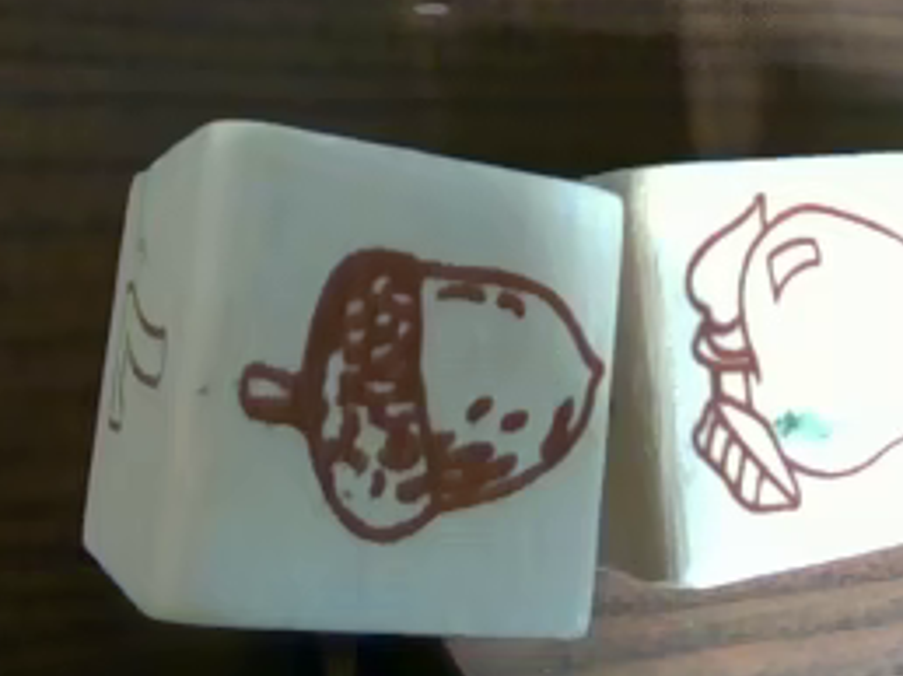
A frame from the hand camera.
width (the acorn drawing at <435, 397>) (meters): 0.019
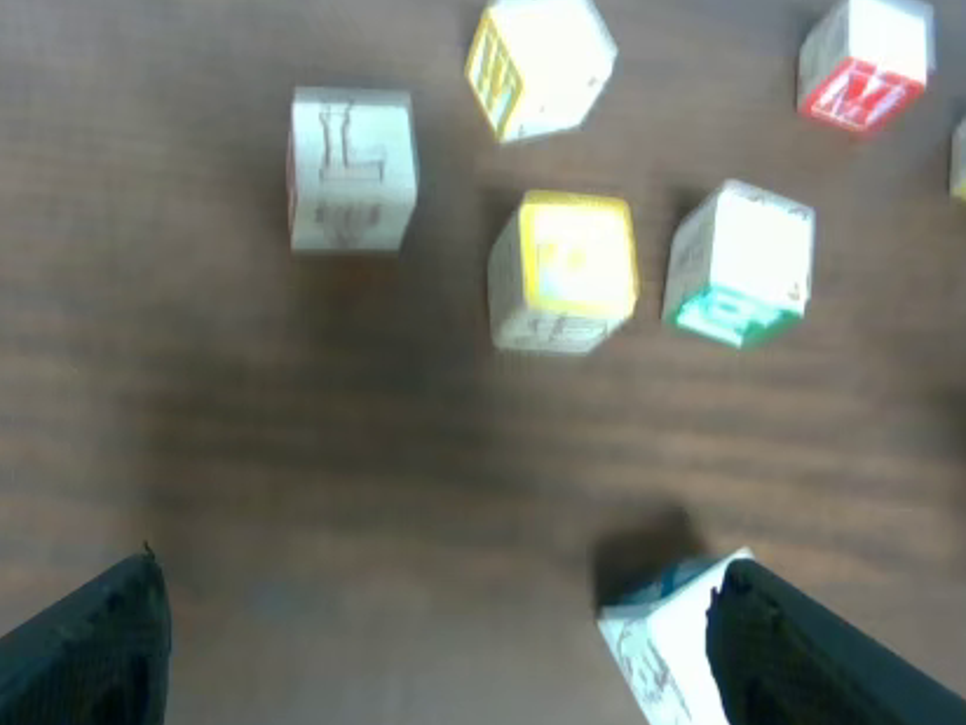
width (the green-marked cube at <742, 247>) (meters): 0.043
